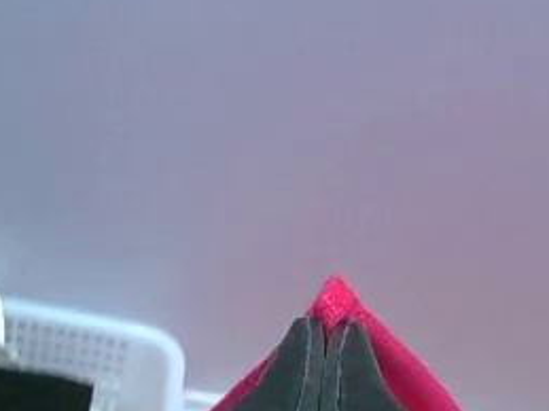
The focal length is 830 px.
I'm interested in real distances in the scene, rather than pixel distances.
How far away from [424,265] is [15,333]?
34.4cm

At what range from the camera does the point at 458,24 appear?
543 millimetres

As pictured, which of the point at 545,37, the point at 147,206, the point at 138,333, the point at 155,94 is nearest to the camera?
the point at 545,37

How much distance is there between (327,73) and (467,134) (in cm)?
11.4

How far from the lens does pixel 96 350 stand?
717mm

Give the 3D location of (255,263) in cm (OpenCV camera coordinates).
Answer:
(-1.4, 4.8, 69.1)

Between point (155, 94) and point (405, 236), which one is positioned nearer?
point (155, 94)

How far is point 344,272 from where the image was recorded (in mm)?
694

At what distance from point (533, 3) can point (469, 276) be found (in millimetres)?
250

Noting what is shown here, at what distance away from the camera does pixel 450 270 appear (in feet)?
2.25

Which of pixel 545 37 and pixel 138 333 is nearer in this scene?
pixel 545 37

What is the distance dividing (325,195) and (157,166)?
0.13 metres

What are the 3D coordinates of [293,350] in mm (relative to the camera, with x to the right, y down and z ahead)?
(3, 22, 126)

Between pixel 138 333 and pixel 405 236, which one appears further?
pixel 138 333

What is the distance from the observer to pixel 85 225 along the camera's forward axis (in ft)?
2.21

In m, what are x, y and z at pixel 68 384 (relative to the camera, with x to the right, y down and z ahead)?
(-0.171, 0.151, 0.713)

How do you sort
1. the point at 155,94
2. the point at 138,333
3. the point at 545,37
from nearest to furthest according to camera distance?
1. the point at 545,37
2. the point at 155,94
3. the point at 138,333

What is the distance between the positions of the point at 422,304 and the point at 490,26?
10.57 inches

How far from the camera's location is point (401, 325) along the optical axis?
73.3 cm

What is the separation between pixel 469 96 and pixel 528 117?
0.05 metres

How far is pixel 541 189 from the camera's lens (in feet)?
2.06

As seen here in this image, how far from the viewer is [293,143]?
0.61 meters

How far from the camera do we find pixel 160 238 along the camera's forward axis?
0.68 m
